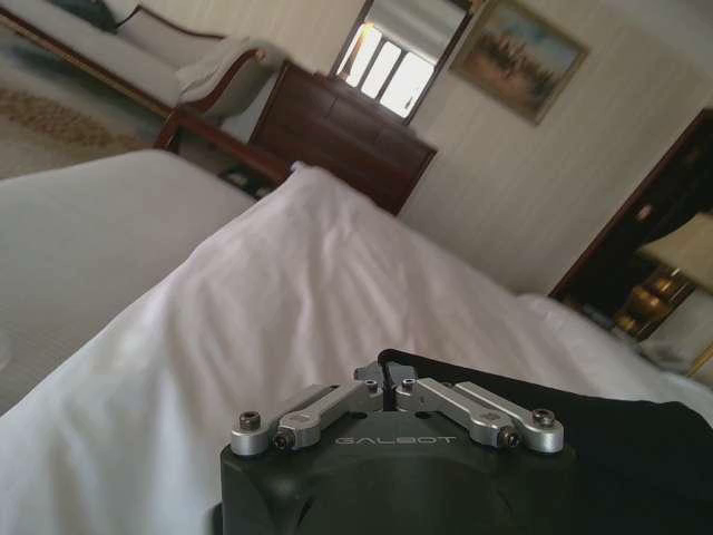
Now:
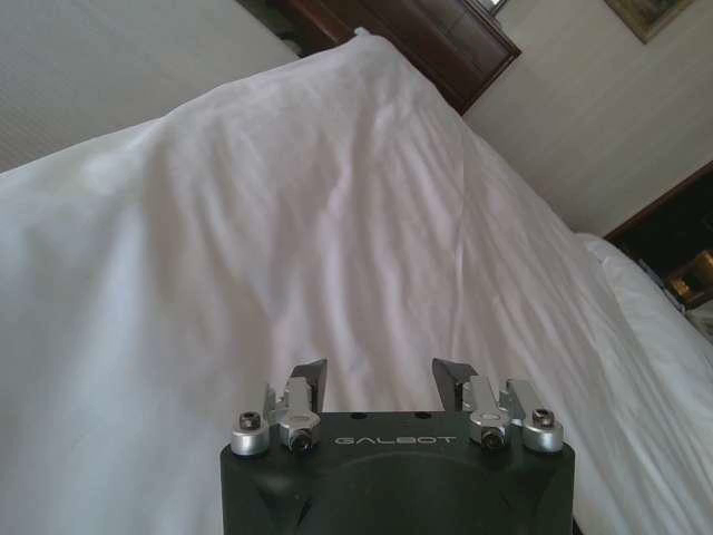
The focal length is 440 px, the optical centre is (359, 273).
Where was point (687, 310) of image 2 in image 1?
[640, 342]
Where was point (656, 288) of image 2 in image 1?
[600, 331]
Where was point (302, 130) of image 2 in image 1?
[267, 274]
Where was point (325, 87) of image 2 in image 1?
[278, 229]
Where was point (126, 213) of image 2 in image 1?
[161, 375]
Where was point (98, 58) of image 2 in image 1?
[89, 242]
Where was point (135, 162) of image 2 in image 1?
[155, 335]
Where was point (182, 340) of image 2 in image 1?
[216, 458]
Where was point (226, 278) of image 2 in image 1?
[236, 407]
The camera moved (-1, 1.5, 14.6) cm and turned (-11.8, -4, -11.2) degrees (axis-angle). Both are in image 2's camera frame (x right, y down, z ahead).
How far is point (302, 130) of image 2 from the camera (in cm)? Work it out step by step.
Same point in image 1: (267, 274)
Lens distortion: small
Corrected for the turn = (267, 274) rotated by (11.8, 4, 11.2) degrees = (307, 168)
Disparity in y = 168 − 130 = 38 px
Pixels from centre = 168 − 273 = -105 px
Depth = (focal length × move down − pixels from centre × move ahead) / disparity = (440 × 1.5 − (-105) × 14.6) / 38 = (660 − (-1533)) / 38 = 2193 / 38 = 57.7 cm
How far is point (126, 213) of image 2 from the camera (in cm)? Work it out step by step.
Same point in image 1: (161, 375)
Lens distortion: small
Corrected for the turn = (161, 375) rotated by (11.8, 4, 11.2) degrees = (193, 246)
Disparity in x = 193 − 126 = 67 px
Pixels from centre = 193 − 359 = -166 px
Depth = (focal length × move right − pixels from centre × move ahead) / disparity = (440 × (-1) − (-166) × 14.6) / 67 = (-440 − (-2423.6)) / 67 = 1983.6 / 67 = 29.6 cm
